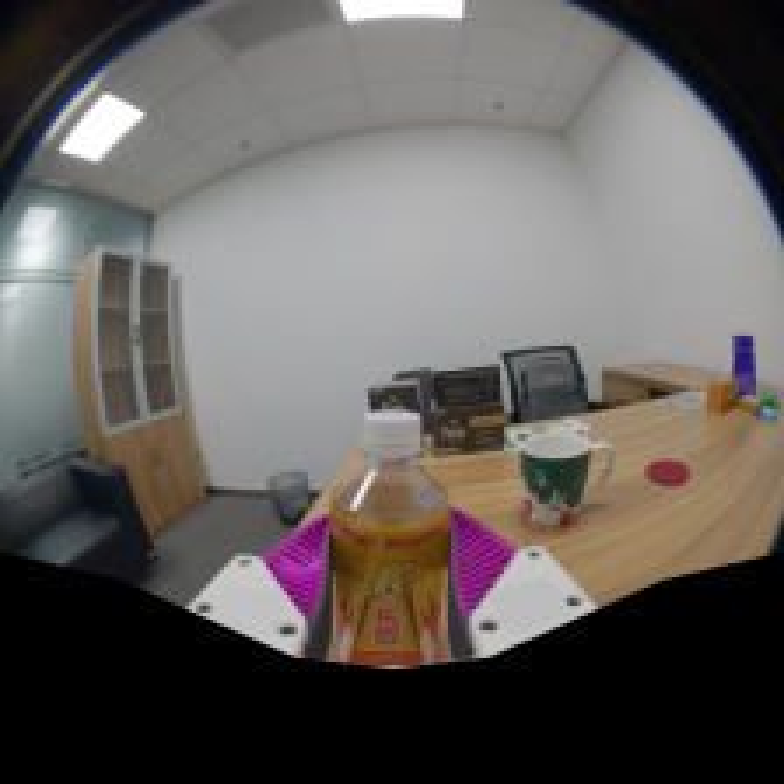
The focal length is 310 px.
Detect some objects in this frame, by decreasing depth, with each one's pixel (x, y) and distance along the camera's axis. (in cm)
black trash can: [288, 491]; 160.3 cm
black mesh office chair: [547, 383]; 125.3 cm
dark brown box: [404, 397]; 59.1 cm
dark brown box: [460, 428]; 57.5 cm
dark brown box: [474, 386]; 56.3 cm
green white mug: [551, 463]; 27.8 cm

